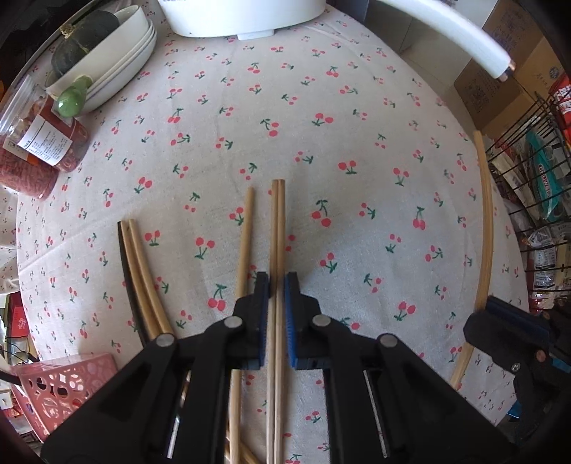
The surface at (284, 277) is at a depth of 12.9 centimeters.
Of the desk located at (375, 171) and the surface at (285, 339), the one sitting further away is the desk located at (375, 171).
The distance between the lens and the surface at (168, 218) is 14.3 centimeters.
